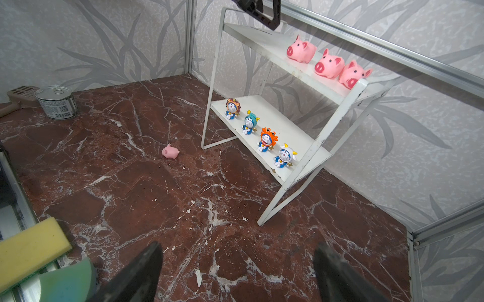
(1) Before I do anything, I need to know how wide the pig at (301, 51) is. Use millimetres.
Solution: roughly 40 mm
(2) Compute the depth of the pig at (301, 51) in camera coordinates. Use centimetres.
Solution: roughly 27.4 cm
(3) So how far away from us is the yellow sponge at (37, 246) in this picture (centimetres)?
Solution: roughly 28.5 cm
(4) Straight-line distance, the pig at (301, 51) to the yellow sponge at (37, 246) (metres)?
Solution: roughly 0.530 m
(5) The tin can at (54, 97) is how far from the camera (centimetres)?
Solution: roughly 47.5 cm
